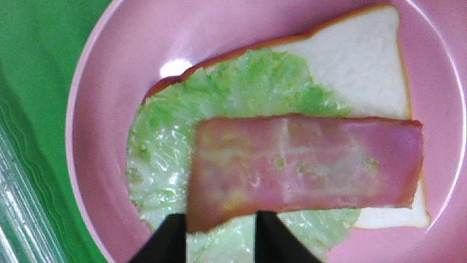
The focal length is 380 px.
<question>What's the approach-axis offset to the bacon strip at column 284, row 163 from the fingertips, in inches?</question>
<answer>~2.0 inches</answer>
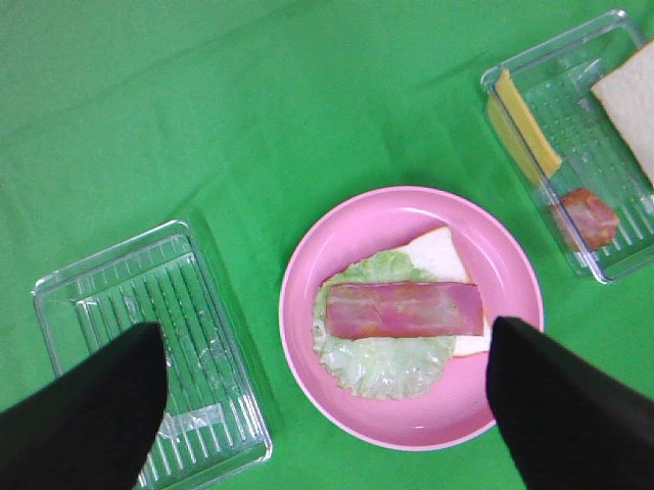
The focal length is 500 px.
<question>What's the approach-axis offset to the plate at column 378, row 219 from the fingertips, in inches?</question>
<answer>~12.3 inches</answer>
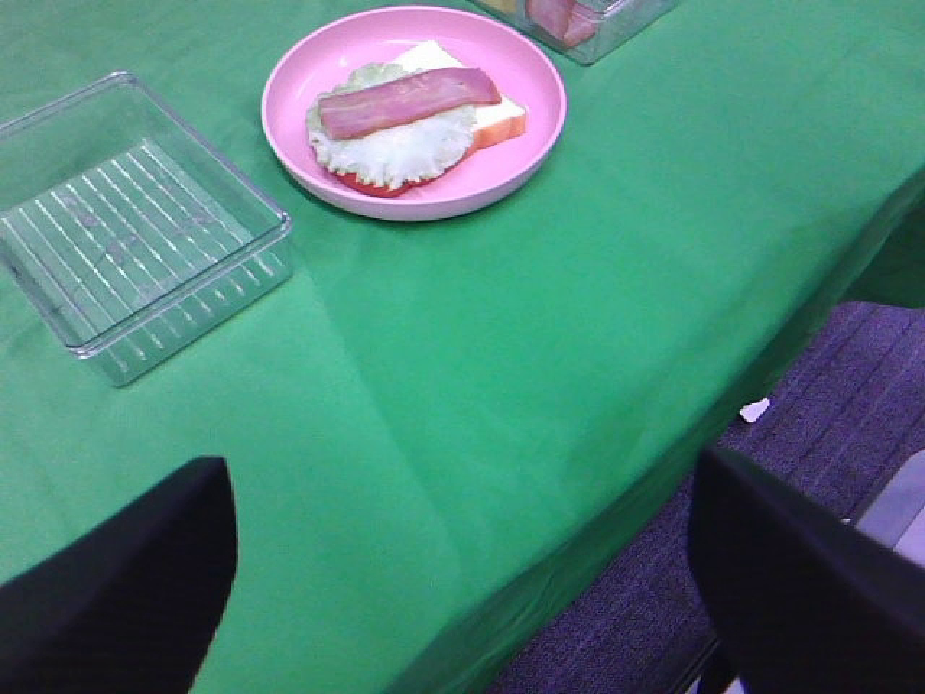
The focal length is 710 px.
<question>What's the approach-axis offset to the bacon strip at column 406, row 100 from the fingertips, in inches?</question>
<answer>~16.2 inches</answer>
